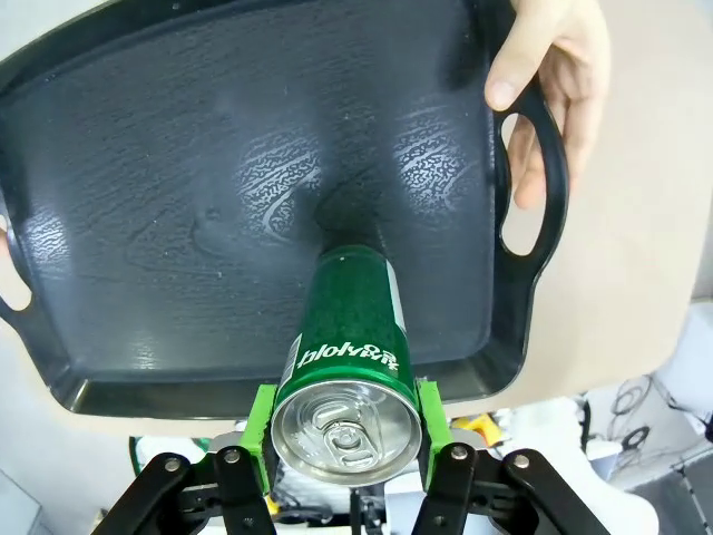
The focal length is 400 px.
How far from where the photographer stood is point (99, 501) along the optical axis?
2523 mm

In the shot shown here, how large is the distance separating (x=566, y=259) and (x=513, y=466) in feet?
1.425

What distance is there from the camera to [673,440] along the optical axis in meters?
2.244

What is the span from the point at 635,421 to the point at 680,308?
222.3 centimetres

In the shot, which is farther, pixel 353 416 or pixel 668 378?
pixel 668 378

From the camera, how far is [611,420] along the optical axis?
80.41 inches

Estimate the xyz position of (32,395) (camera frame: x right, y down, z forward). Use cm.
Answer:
(-207.6, 74.8, 191.4)

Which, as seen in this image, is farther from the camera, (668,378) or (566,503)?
(668,378)

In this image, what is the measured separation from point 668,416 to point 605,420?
661mm

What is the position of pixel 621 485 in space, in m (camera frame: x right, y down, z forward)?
(2.010, 1.577, 2.325)

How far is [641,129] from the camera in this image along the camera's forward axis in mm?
378

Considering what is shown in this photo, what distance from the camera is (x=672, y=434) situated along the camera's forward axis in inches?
86.88

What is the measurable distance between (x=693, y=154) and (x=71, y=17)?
0.799 meters

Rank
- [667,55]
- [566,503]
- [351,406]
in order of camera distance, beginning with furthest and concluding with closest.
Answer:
[667,55] → [351,406] → [566,503]

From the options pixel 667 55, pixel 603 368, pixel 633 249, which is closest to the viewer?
pixel 667 55

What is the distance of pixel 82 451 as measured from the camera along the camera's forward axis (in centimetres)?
216.4

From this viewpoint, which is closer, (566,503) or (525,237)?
(566,503)

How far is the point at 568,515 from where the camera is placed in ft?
0.249

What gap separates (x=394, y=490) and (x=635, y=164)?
0.810 m

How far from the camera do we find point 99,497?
2.485m

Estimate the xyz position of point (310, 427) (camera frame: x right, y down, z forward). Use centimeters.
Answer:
(-1.4, 4.6, 11.8)

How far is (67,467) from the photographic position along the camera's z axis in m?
2.307

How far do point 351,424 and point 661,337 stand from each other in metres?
0.655
